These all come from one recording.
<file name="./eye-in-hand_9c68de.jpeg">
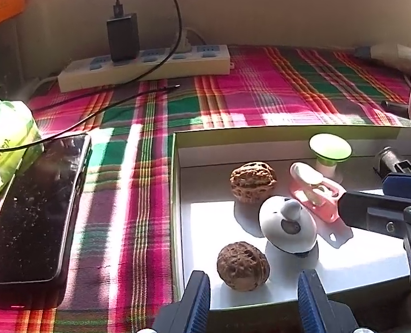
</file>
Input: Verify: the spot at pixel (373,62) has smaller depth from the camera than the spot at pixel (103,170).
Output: No.
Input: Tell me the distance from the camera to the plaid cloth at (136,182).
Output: I'd estimate 0.244 metres.
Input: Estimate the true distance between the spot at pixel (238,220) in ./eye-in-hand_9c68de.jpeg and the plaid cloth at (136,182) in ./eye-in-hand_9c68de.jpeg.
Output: Roughly 0.092 metres.
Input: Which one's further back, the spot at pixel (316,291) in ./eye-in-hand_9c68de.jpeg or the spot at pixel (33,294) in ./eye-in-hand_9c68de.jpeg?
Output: The spot at pixel (33,294) in ./eye-in-hand_9c68de.jpeg, by depth.
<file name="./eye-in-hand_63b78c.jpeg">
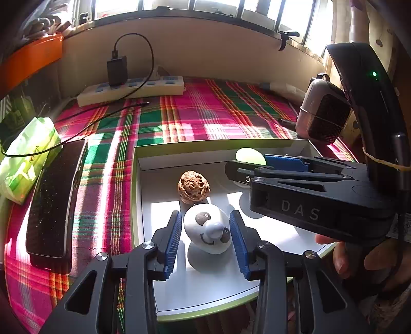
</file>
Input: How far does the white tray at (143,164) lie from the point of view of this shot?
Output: 0.161 metres.
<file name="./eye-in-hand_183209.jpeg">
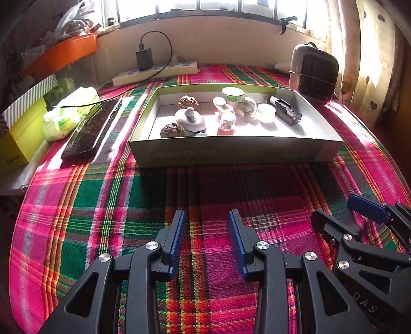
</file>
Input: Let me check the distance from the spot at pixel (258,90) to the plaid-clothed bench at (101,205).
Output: Roughly 0.279 metres in a straight line.
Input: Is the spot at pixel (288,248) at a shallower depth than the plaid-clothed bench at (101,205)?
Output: Yes.
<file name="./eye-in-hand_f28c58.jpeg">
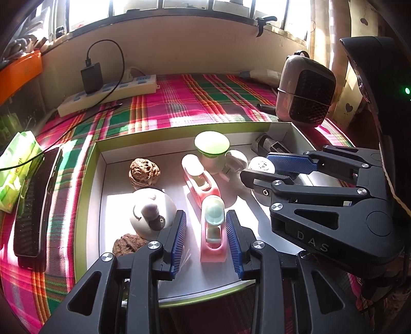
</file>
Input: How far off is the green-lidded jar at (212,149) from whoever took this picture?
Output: I'd say 0.143 metres.
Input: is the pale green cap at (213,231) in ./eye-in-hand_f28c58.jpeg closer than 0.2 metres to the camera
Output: Yes.
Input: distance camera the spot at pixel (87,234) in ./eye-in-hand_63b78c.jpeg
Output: Estimated at 0.113 metres.
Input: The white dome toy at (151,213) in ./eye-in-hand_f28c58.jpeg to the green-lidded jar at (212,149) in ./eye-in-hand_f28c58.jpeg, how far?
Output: Roughly 0.077 metres.
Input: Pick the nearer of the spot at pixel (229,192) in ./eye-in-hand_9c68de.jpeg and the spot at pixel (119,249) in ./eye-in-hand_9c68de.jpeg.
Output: Going with the spot at pixel (119,249) in ./eye-in-hand_9c68de.jpeg.
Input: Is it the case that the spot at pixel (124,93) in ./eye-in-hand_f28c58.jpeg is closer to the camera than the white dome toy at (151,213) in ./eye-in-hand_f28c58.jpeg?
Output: No.
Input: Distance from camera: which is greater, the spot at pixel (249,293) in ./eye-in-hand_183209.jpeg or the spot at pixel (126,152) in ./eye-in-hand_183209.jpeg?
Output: The spot at pixel (126,152) in ./eye-in-hand_183209.jpeg lies farther out.
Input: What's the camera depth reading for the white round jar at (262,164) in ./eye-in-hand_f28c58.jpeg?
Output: The depth is 0.152 metres.
